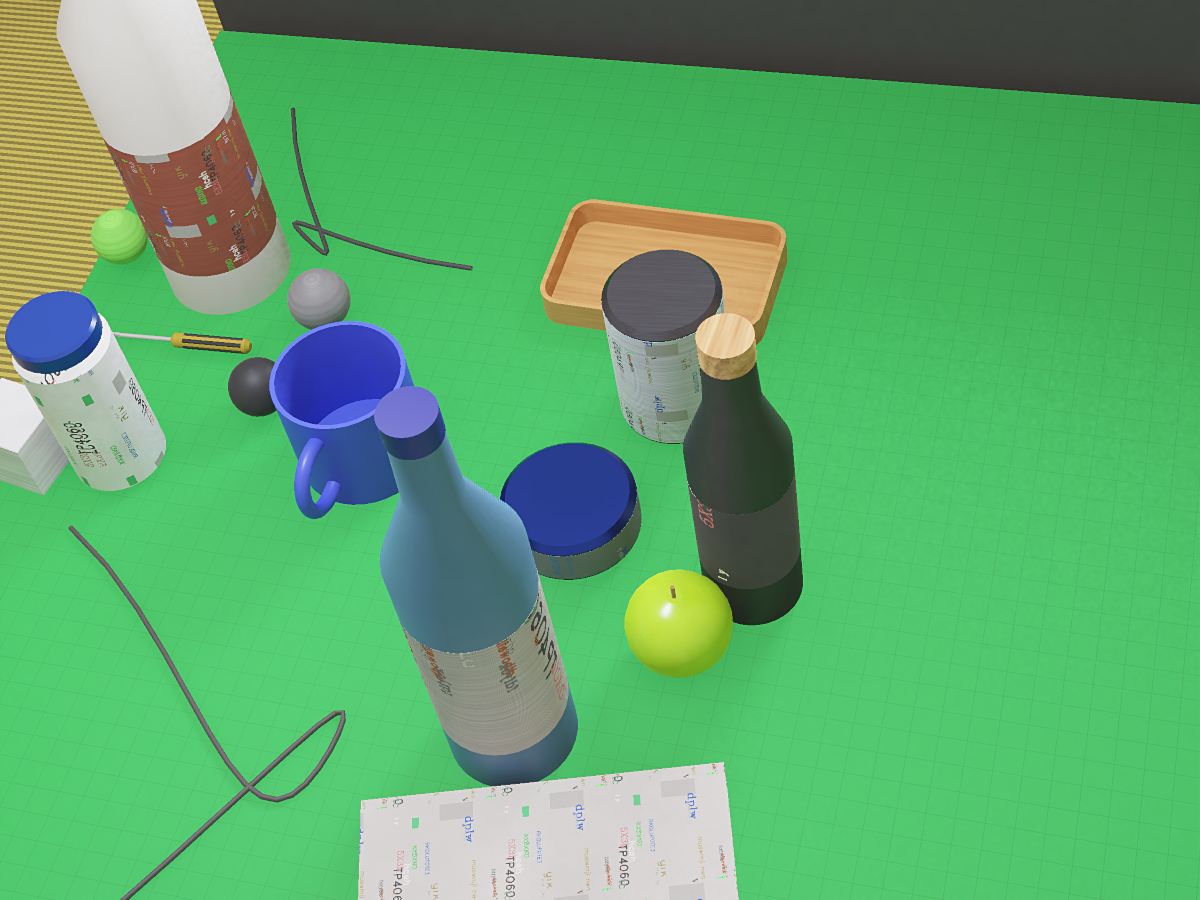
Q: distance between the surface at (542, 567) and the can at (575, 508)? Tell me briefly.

Approximately 41 millimeters.

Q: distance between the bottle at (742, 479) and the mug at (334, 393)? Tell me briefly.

Approximately 350 millimeters.

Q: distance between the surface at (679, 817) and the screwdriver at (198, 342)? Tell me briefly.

Approximately 500 millimeters.

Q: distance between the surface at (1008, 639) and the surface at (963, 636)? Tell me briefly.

Approximately 26 millimeters.

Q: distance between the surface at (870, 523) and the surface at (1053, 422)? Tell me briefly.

Approximately 137 millimeters.

